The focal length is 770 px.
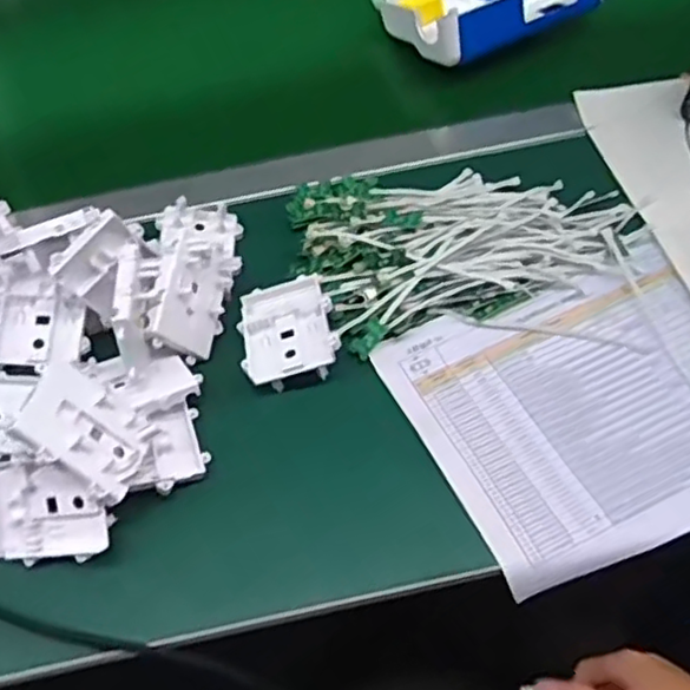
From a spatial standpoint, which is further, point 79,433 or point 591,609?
point 591,609

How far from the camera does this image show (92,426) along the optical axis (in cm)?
46.9

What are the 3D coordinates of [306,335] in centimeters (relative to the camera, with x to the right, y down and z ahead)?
(-3.0, -0.7, 54.4)

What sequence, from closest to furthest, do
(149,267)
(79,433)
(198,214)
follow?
(79,433) → (149,267) → (198,214)

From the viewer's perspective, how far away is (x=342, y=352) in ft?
1.84

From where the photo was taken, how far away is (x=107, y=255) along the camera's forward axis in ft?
1.73

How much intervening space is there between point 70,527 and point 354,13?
605 millimetres

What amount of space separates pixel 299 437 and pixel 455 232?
0.20 m

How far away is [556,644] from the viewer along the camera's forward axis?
0.67 meters

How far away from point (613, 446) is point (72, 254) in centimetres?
38.4

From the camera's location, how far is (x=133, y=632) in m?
0.47

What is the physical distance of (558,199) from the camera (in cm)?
63.4

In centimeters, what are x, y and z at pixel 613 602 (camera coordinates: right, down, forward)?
(21.9, 21.3, 66.1)

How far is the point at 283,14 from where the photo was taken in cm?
85.8

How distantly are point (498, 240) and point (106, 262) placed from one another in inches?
11.54

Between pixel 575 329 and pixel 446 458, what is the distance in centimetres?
13.9

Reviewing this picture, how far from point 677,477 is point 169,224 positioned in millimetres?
408

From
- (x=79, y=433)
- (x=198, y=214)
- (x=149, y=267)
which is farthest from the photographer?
(x=198, y=214)

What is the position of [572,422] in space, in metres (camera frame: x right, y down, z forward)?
(0.150, 0.052, 0.531)

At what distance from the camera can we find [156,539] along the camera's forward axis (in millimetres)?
499

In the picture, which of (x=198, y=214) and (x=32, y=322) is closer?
(x=32, y=322)

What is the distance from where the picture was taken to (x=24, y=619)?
458mm

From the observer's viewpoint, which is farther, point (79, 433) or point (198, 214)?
point (198, 214)
